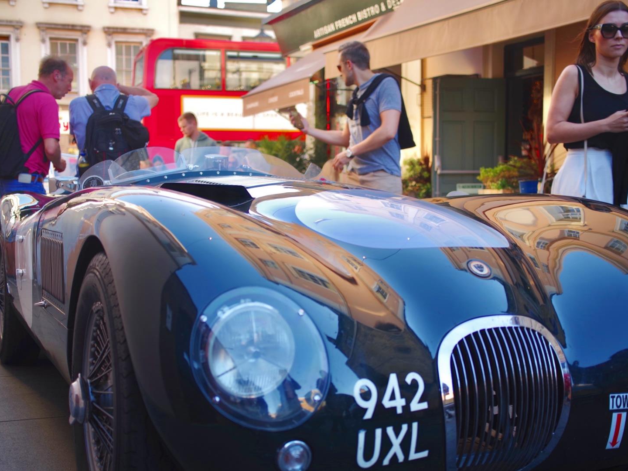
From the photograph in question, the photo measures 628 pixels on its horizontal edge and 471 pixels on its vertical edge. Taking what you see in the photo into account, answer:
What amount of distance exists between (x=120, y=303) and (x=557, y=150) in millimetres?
7248

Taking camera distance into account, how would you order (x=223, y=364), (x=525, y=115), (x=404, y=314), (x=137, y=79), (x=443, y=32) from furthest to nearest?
(x=137, y=79) → (x=525, y=115) → (x=443, y=32) → (x=404, y=314) → (x=223, y=364)

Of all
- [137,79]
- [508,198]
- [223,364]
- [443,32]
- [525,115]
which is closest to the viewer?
[223,364]

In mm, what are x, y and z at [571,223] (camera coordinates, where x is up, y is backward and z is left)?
(39, -2412, -848)

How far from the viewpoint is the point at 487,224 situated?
8.10 ft

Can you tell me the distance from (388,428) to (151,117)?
15.4m

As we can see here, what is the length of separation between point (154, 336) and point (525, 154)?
7.94 meters

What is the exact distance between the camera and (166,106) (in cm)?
1607

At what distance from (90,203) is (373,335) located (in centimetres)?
109

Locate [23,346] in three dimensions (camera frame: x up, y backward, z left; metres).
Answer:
(-0.57, -3.83, 1.50)

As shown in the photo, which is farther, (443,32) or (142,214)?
(443,32)

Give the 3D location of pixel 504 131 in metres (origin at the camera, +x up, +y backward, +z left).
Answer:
(1.43, -10.18, -2.64)

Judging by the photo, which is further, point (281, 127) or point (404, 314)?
point (281, 127)

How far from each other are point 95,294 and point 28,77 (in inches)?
1166

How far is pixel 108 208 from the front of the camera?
2070mm

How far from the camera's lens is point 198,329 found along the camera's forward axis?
151cm

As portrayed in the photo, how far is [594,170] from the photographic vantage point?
3343 millimetres

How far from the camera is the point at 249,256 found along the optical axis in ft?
5.64

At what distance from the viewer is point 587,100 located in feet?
10.9

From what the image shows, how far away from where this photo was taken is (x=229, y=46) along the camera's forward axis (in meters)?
16.8

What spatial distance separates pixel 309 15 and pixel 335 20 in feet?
3.52

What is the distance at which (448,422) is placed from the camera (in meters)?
1.63

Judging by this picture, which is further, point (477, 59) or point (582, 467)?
point (477, 59)
